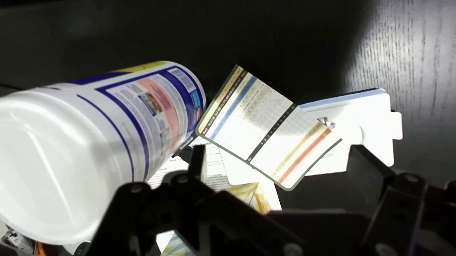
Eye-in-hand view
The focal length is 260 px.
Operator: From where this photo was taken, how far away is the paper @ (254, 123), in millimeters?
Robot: Approximately 336 mm
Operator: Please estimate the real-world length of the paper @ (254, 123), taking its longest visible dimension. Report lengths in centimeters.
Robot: Approximately 15.5 cm
